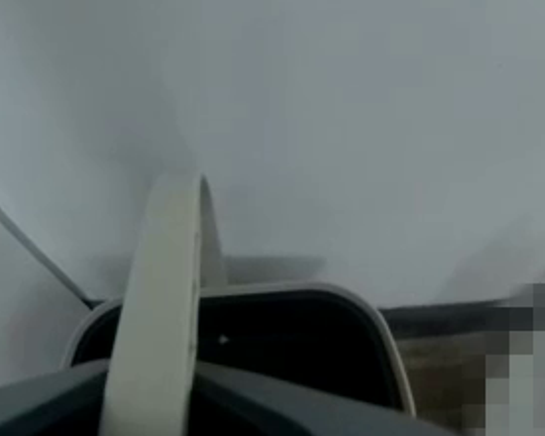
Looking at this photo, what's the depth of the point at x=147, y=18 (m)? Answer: ~0.120 meters
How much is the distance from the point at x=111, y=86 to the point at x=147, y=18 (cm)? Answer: ~4.6 centimeters
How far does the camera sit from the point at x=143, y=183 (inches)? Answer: ~8.1 inches
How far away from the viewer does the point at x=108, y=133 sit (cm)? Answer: ~16.7 centimeters
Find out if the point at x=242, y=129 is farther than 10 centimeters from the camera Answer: Yes
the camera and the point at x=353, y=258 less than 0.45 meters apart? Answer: Yes
